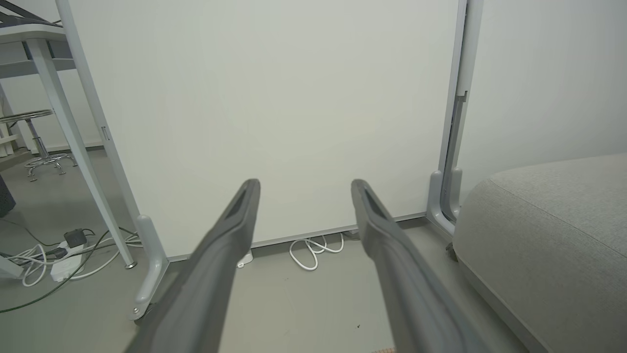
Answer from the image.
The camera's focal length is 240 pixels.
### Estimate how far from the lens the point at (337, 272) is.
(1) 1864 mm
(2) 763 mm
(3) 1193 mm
(2) 763 mm

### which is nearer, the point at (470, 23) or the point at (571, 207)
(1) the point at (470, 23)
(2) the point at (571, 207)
(2) the point at (571, 207)

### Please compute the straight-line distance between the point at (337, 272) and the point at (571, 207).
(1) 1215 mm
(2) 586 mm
(2) 586 mm

